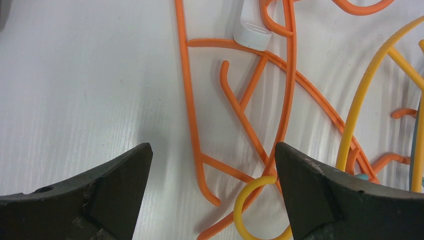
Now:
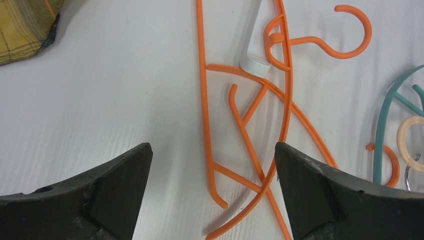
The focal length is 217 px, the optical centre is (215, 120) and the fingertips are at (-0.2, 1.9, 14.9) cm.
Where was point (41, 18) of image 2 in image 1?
out of view
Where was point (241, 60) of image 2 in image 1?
[234, 29]
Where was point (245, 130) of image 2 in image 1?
[244, 115]
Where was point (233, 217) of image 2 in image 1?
[227, 215]
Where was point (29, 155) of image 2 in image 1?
out of view
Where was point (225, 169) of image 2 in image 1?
[215, 161]
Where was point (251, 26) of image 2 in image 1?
out of view
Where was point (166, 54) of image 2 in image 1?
[139, 31]
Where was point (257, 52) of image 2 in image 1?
[251, 16]
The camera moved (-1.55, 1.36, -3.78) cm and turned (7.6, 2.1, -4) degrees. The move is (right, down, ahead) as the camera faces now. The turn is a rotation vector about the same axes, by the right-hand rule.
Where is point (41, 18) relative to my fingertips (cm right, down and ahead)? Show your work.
Same point in image 1: out of view, so can't triangulate
Estimated depth: about 19.5 cm
Right of the camera: about -15.9 cm
Down from the camera: about -9.4 cm
Offset = (right, down, depth) - fingertips = (-15.9, -9.4, 19.5) - (-0.2, 1.9, 14.9) = (-15.7, -11.3, 4.6) cm
Between the fingers? no
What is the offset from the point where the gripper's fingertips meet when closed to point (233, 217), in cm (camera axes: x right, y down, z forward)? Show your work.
Same point in image 1: (227, 215)
Lens distortion: small
Corrected for the turn = (227, 215) rotated by (-7.6, -2.1, 4) degrees = (211, 252)
Parallax in y = 252 - 217 = 35 px
Pixels from centre = 252 - 120 = 132 px
Depth = (focal length * move down - pixels from centre * move ahead) / parallax = (217 * 1.36 - 132 * (-3.78)) / 35 = (295.12 - (-498.96)) / 35 = 794.08 / 35 = 22.7 cm
Right of the camera = (x - centre x) * depth / focal length = (233 - 215) * 22.7 / 217 = 1.9 cm
Down from the camera = (y - centre y) * depth / focal length = (217 - 120) * 22.7 / 217 = 10.1 cm
Offset = (right, down, depth) - fingertips = (1.9, 10.1, 22.7) - (-0.2, 1.9, 14.9) = (2.1, 8.2, 7.8) cm
Between the fingers? no
